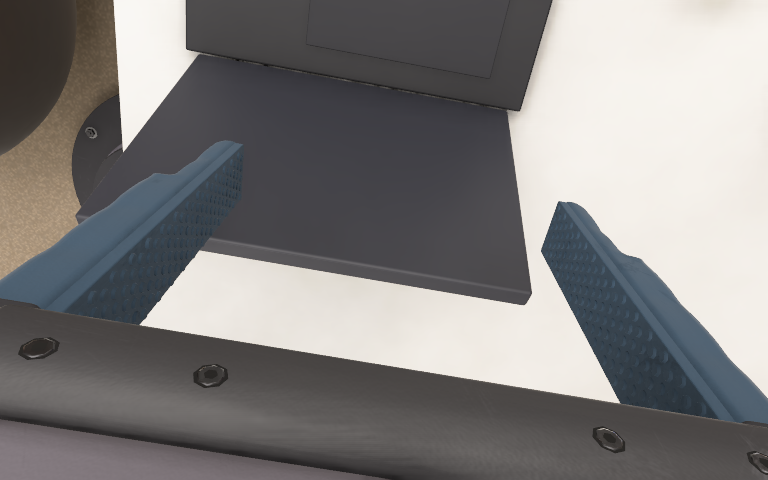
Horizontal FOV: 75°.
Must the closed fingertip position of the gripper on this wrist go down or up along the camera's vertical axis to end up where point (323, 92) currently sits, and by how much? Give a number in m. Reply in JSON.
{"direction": "up", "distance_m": 0.091}

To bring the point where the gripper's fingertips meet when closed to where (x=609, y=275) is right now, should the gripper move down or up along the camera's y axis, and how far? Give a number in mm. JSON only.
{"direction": "down", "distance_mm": 28}

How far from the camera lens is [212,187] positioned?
16.7cm

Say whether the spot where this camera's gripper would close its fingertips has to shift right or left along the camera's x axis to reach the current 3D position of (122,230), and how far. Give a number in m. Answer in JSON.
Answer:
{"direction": "left", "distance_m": 0.070}

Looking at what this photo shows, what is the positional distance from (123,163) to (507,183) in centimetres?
23.2

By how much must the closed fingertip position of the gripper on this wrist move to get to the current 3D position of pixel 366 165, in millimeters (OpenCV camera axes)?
(-17, -30, 108)

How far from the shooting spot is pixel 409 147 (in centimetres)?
33.5

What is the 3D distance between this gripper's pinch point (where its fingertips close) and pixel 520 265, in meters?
0.102

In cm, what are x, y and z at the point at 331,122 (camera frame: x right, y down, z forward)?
(-3.6, -8.0, 34.1)

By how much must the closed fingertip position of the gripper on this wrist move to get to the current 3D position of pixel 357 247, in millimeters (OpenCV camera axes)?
(-20, 21, 59)

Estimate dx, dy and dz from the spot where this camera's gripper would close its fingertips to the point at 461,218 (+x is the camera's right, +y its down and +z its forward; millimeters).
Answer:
(40, 4, 87)

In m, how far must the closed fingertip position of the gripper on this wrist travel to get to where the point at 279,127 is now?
0.153

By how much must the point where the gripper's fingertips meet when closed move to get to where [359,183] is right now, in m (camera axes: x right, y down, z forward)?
(-0.021, -0.017, 0.095)

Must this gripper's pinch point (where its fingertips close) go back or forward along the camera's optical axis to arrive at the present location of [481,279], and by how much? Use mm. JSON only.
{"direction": "forward", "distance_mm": 57}

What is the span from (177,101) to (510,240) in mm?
233

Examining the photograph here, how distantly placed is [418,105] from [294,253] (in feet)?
0.565

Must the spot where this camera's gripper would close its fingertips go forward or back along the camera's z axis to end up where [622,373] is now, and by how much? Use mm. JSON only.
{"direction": "back", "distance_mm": 71}

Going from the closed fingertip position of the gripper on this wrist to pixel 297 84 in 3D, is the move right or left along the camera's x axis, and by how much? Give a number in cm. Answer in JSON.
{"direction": "left", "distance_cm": 6.9}

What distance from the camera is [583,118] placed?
401 mm

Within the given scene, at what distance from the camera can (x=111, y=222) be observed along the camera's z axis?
0.125 m
